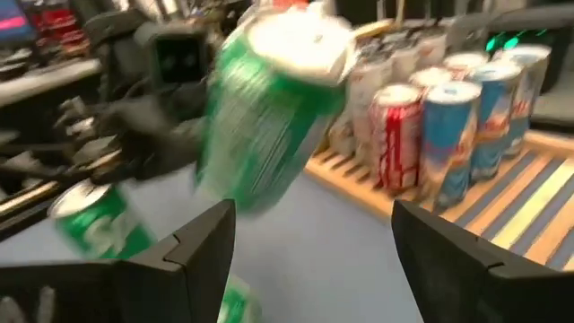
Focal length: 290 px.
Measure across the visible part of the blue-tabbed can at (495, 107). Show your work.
Physical size ≈ 12.9 cm
Edge pixels: (494, 62), (498, 169)
Size in the image = √((498 - 494)² + (169 - 62)²) = 107 px
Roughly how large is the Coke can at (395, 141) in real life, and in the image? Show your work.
Physical size ≈ 13.6 cm
Edge pixels: (395, 84), (395, 191)
Size in the image = 191 - 84 = 107 px
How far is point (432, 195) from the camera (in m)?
0.351
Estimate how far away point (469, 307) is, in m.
0.067
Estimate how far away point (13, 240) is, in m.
0.453
